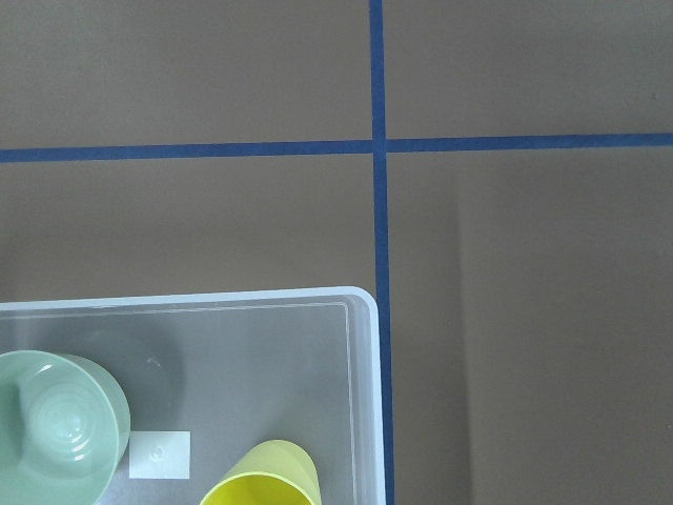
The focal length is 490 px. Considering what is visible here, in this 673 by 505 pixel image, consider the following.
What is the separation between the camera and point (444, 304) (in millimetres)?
359

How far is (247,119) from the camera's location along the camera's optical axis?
14.30 inches

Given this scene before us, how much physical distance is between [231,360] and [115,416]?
0.084 meters

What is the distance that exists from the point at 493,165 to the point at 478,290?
0.093 metres

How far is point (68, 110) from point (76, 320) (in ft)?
0.513

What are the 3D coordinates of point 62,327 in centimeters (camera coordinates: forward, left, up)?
(36.2, 20.3, -5.4)

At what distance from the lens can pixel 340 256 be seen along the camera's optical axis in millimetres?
361

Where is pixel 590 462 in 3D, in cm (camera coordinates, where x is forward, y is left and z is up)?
(35.5, -18.5, -15.1)

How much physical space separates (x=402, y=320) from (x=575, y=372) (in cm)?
13.2

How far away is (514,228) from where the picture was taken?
359 mm

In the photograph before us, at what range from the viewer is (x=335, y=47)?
14.31 inches

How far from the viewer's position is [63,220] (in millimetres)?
364

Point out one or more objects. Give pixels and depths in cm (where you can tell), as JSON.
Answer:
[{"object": "cup", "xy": [264, 478]}, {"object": "bowl", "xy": [58, 421], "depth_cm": 35.5}]

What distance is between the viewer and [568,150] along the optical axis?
0.360m

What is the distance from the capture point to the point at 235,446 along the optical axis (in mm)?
358
